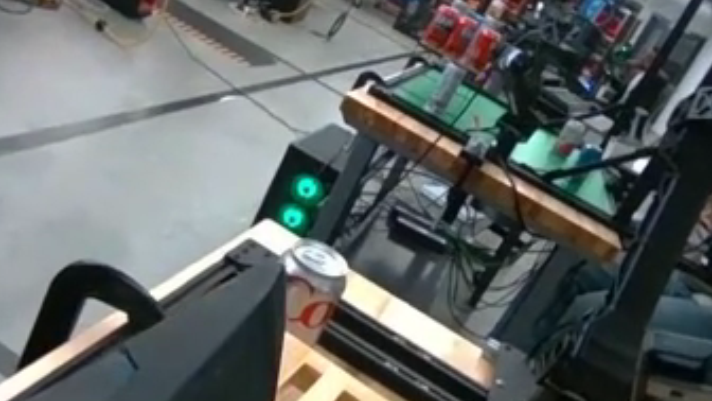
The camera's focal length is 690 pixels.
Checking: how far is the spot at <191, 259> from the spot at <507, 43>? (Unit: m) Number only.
1.24
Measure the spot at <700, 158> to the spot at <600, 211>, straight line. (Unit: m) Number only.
1.08
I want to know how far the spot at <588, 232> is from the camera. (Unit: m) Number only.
1.58
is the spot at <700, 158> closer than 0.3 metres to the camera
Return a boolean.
False
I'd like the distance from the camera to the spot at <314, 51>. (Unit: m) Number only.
5.29
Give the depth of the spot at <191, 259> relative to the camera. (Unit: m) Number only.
2.33
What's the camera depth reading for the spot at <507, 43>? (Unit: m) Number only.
1.94
